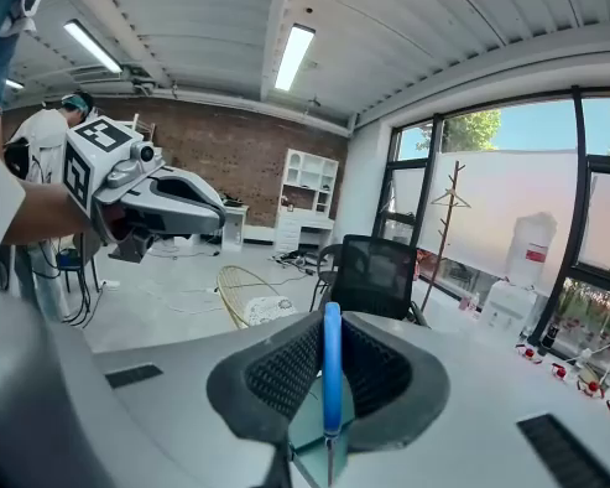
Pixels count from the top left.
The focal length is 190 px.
How far into the scene is the spot at pixel (462,316), counting from the camera? Answer: 4.8 ft
Taking 10 ft as the threshold, is the spot at pixel (269,48) beyond it from the camera? Answer yes or no. Answer: no
Distance of the spot at pixel (201,268) from the lens? Answer: 8.8 ft
In this picture, how far from the camera is the spot at pixel (417,92)? Answer: 6.1 ft
Which one is less deep in the scene, the spot at pixel (491,170) or the spot at pixel (296,287)? Answer: the spot at pixel (491,170)
How much distance separates the camera from the spot at pixel (416,296)? Answer: 6.8 ft
